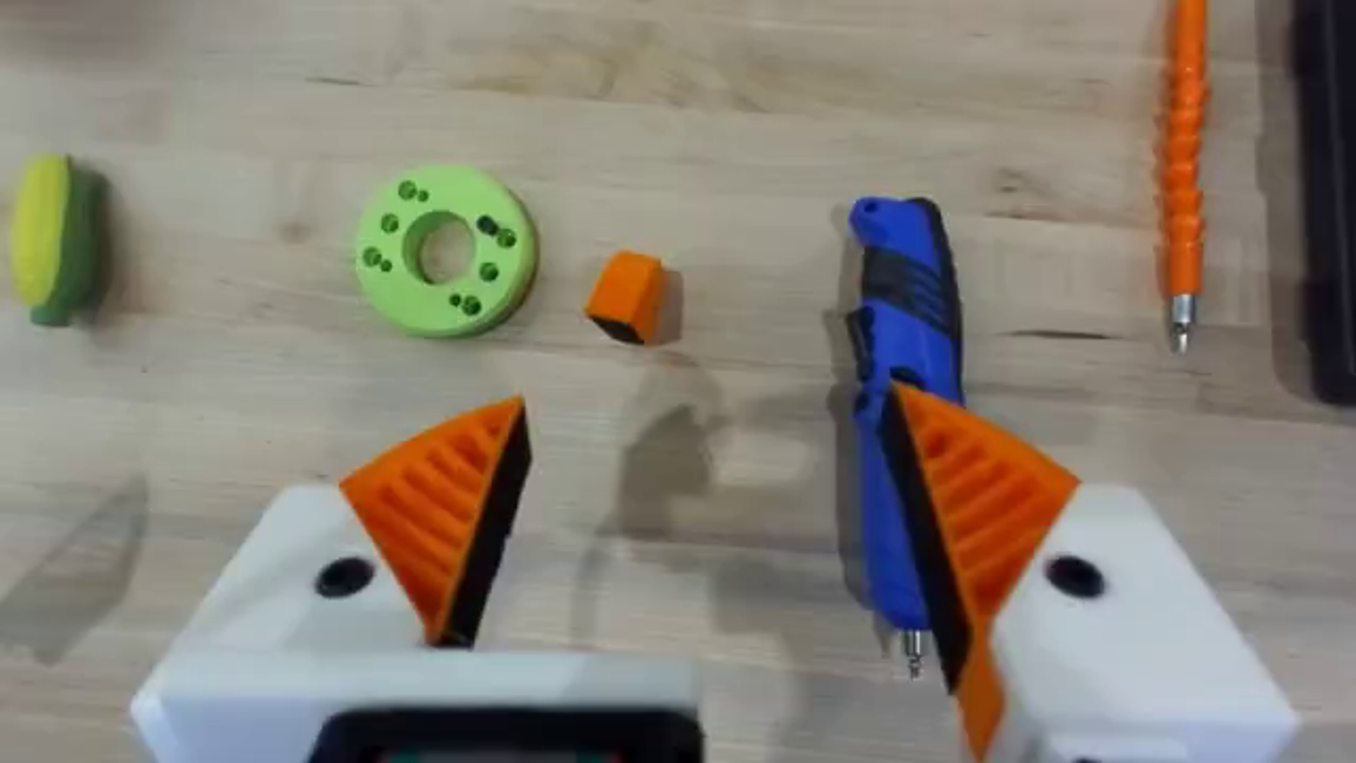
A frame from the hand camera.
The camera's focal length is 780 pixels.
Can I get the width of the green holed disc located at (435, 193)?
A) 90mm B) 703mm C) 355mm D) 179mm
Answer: A
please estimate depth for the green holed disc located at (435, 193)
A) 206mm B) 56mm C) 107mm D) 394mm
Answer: D
